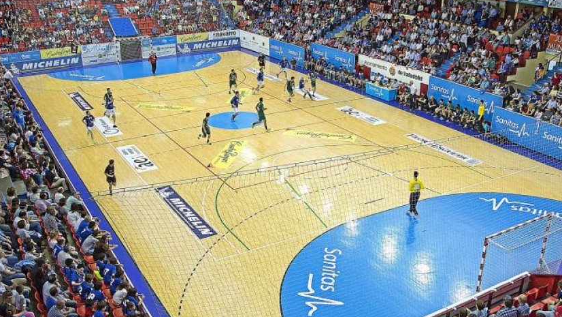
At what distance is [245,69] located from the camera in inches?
1446

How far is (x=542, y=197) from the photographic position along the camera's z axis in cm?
1825

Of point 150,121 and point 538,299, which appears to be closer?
point 538,299

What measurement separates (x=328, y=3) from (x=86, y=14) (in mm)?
18368

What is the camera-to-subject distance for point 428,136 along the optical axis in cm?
2408

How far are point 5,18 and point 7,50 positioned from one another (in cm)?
425

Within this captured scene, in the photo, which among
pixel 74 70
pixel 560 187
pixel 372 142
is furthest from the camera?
pixel 74 70

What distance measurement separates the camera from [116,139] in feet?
78.4

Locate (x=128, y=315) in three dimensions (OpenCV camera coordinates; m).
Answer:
(-2.90, 2.98, 10.63)

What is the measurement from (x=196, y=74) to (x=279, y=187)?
18.6m

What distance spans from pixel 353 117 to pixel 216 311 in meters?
15.8

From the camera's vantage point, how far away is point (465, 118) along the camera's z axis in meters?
25.1

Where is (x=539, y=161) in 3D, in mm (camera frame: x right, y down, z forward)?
(9967, 129, 21440)

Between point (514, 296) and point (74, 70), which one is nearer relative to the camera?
point (514, 296)

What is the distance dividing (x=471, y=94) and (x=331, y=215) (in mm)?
11882

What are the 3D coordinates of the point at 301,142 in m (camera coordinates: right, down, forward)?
(0.84, -0.69, 23.35)

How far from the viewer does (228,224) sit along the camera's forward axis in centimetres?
1672

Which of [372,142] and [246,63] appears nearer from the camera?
[372,142]

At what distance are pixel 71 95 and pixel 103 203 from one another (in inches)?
573

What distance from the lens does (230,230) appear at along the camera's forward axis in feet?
53.7

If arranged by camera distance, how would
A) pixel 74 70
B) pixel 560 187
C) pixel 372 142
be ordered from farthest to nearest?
pixel 74 70, pixel 372 142, pixel 560 187

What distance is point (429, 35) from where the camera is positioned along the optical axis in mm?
32225

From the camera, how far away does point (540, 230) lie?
1577cm
